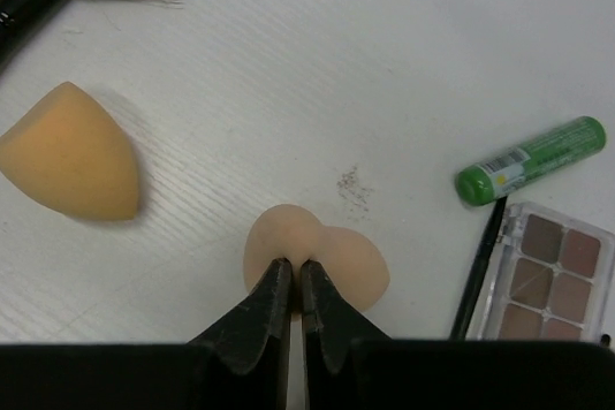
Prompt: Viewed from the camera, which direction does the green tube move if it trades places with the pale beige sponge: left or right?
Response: left

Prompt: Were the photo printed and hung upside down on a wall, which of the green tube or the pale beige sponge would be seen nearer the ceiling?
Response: the pale beige sponge

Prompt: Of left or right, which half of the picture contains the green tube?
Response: right

